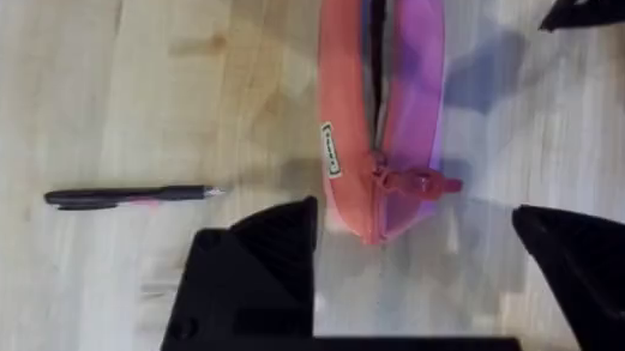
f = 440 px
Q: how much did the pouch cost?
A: can't tell from the photo
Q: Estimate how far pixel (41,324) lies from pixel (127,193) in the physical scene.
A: Approximately 126 millimetres.
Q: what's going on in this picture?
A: a robot gripper is over a light wooden surface with a zippered pouch and a black pen on it.
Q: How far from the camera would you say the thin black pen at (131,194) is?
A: Approximately 341 millimetres.
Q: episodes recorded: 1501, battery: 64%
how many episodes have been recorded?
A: 1501 episodes have been recorded.
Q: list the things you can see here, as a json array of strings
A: ["pen", "zippered pouch", "wooden surface", "black gripper parts"]
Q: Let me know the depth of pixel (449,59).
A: Approximately 337 millimetres.
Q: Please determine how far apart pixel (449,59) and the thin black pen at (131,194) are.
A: Approximately 267 millimetres.
